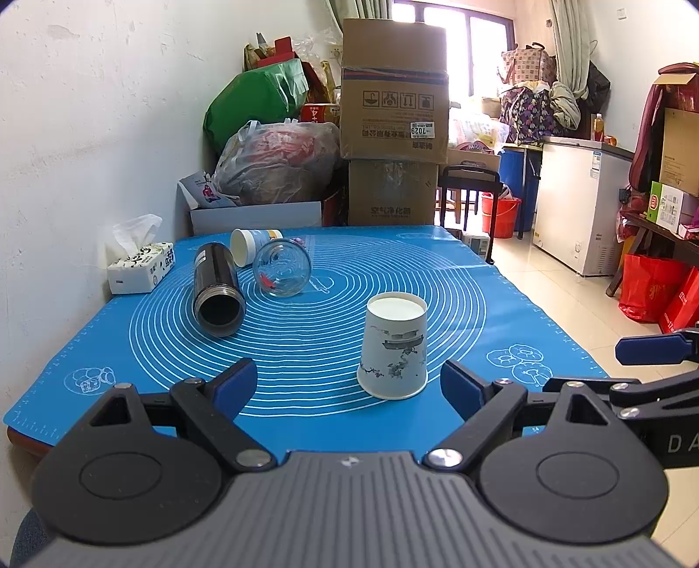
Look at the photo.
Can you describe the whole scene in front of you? I'm facing a table covered with a blue mat marked with white curved lines, holding a few cups, a dark cylindrical container, a clear glass vessel and a tissue box. Behind it are stacked cardboard boxes and full plastic bags. The room also has a pale tiled floor, a white appliance and a bright window with curtains.
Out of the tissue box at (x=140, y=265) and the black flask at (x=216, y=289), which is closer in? the black flask
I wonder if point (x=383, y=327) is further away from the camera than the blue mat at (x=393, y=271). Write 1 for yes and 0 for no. 0
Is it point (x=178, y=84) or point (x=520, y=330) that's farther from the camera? point (x=178, y=84)
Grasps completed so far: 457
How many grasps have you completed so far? I have completed 457 grasps so far.
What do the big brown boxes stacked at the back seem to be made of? They seem to be made of cardboard.
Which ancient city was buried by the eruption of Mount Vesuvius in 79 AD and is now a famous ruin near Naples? Pompeii
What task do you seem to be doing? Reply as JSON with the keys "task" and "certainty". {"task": "handling cups and containers on a tabletop", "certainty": "moderate"}
